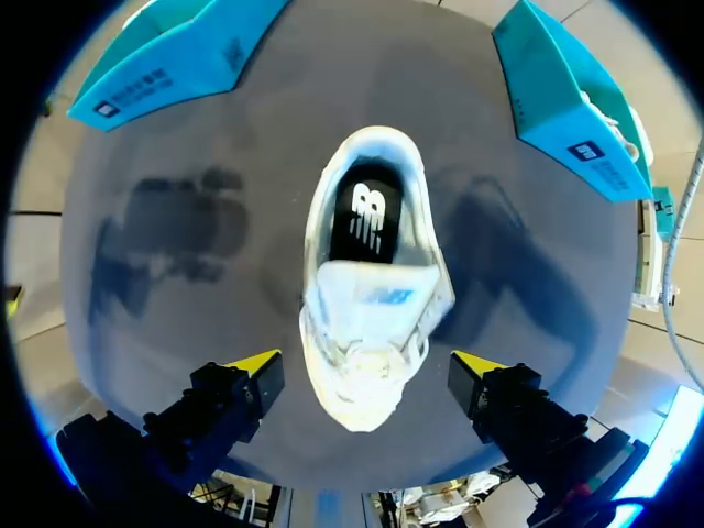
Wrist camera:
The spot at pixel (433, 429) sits 28.0cm from the camera.
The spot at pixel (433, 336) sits 26.2cm from the camera.
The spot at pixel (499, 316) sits 27.1cm from the camera.
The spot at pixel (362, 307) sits 13.3cm from the camera.
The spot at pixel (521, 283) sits 27.1cm from the camera.
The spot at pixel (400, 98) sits 22.7cm from the camera.
